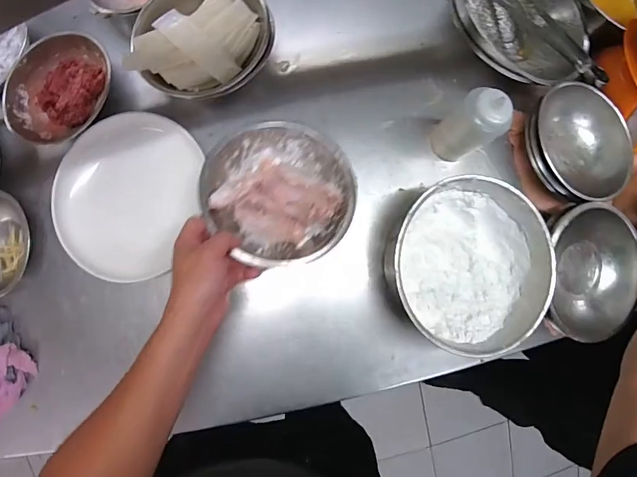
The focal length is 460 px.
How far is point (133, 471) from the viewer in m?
0.343

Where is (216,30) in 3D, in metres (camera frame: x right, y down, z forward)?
(-0.121, -0.267, 0.532)

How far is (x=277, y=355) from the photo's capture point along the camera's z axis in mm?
608

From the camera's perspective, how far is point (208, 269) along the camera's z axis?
44.9cm

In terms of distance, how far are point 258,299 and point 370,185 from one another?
0.712 ft

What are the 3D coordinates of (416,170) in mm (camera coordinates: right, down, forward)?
(135, -95, 624)

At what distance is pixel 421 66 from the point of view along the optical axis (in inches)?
24.77

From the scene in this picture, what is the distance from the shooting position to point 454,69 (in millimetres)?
634

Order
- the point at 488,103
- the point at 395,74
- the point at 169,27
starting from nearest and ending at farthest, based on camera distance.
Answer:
the point at 488,103
the point at 169,27
the point at 395,74

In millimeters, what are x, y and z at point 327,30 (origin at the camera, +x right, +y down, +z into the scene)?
(19, -298, 614)

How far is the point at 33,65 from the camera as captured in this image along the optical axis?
1.836 feet

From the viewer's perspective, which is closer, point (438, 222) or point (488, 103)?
point (488, 103)

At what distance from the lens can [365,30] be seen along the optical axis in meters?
0.613

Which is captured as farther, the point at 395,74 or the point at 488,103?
the point at 395,74

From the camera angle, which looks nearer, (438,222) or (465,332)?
(465,332)

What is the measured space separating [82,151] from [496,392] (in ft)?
3.938

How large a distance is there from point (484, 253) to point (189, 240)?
0.379 meters

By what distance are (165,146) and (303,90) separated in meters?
0.207

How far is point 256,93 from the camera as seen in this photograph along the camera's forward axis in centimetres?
64.8

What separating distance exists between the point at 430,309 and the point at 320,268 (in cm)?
15.7

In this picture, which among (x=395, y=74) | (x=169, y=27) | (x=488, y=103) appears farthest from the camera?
(x=395, y=74)

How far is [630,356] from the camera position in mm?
414

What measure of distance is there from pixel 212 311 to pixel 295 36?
0.410 meters
